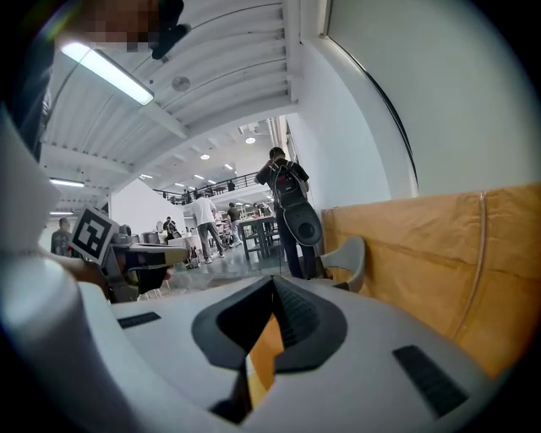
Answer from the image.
Operator: Give the depth of the point at column 259, row 249 relative to the camera. [m]
Robot: ~2.40m.
Operator: Who's closer to the camera, the point at column 322, row 125 or the point at column 378, row 205?
Robot: The point at column 378, row 205.
Operator: Can you tell how far the point at column 299, row 109 is from the camera in m?
Robot: ~1.63m.
Operator: Which is closest to the camera between the point at column 347, row 164 and the point at column 307, row 258?
Robot: The point at column 347, row 164.
Operator: How far is the point at column 322, row 125 to the point at column 307, row 258 in m?
Robot: ~1.47m.
Operator: How far does the point at column 206, row 251 lie from the point of view of this shot in m?
Robot: ~2.59m.
Operator: How far apart are the point at column 299, row 109 and the point at column 378, row 205 in real space, point to point in m?
Robot: ~1.88m.
Operator: Give the 3D distance separating the point at column 206, row 251 and the point at column 259, row 249. [m]
Robot: ~1.23m.
